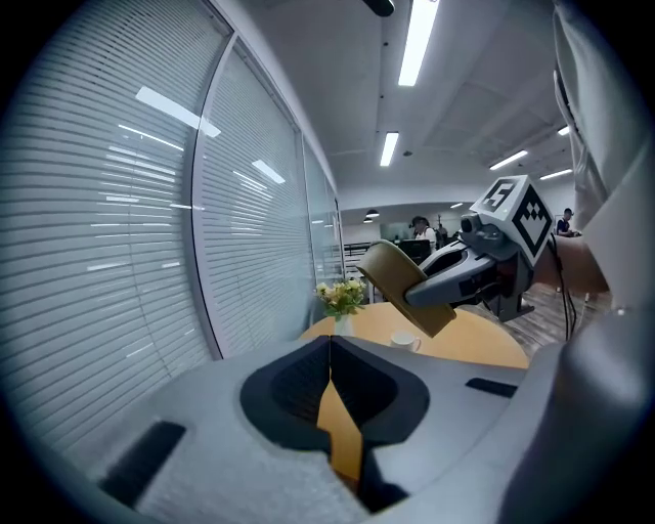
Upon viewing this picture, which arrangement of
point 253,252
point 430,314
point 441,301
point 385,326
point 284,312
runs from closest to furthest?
1. point 441,301
2. point 430,314
3. point 253,252
4. point 385,326
5. point 284,312

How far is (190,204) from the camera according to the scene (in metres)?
0.33

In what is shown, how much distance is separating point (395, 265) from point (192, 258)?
480 millimetres

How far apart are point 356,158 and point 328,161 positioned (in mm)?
1152

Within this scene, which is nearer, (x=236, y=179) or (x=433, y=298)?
(x=433, y=298)

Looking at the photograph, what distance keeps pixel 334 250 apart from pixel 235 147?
226.4cm

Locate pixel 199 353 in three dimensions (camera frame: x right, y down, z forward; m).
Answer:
(-0.367, 0.265, 0.325)

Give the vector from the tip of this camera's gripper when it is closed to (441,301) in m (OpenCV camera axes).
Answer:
(0.117, -0.009, 0.035)

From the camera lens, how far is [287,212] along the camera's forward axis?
986 mm

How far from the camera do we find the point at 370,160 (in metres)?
3.75

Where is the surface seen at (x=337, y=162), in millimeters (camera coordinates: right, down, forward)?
(251, -2646, 3722)

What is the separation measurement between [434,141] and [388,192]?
6.223 feet

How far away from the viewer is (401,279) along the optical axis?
0.17 metres

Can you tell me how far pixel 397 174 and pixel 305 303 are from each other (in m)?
4.41

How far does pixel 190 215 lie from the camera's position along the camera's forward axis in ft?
1.11

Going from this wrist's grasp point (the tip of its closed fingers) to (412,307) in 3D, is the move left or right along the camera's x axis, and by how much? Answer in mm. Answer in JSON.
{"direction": "right", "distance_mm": 97}

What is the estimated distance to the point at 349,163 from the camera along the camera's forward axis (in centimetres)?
384.7

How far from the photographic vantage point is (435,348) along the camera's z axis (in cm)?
49.3

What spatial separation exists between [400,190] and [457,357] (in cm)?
457.5

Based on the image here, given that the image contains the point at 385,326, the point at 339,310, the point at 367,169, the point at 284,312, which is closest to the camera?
the point at 339,310

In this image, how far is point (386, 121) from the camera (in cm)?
246.6

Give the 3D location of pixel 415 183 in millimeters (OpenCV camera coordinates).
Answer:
(2516, -2237, 3855)

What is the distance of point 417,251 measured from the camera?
1357 millimetres

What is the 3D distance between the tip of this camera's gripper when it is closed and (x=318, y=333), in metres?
0.72

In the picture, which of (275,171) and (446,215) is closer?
(275,171)

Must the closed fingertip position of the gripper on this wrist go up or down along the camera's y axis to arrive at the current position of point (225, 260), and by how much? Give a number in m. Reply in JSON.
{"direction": "up", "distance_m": 0.055}

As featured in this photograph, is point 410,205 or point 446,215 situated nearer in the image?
point 410,205
